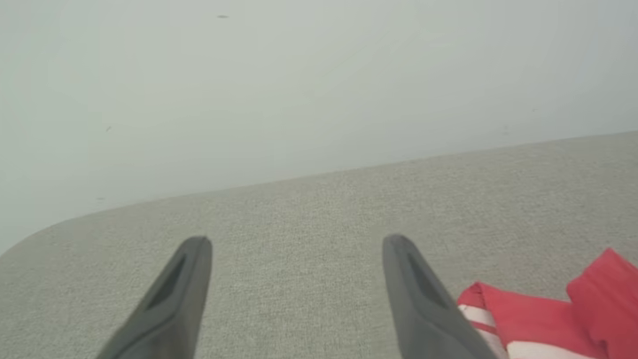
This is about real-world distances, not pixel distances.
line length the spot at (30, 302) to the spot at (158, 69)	37.5 centimeters
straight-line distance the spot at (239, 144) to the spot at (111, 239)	28.1 centimeters
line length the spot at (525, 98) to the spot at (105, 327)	60.7 centimeters
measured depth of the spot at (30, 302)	34.5 centimeters
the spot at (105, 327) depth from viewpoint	29.4 centimeters
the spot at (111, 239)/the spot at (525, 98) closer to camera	the spot at (111, 239)
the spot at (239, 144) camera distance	66.5 centimeters
